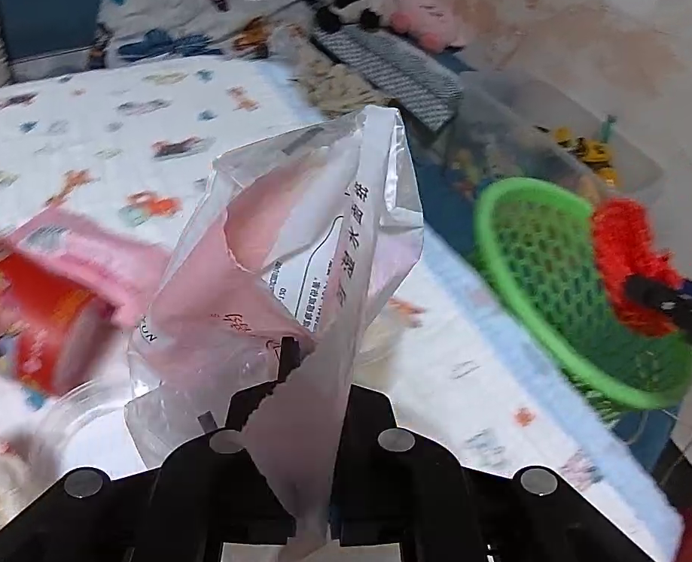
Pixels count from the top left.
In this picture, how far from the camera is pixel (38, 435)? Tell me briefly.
The camera is 18.4 cm from pixel (38, 435).
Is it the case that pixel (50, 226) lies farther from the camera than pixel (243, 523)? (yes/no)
yes
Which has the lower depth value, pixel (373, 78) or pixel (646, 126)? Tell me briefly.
Pixel (646, 126), by the look of it.
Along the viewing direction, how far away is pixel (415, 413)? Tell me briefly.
Pixel (415, 413) sits about 25.5 cm away.
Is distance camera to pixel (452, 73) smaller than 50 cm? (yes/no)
no
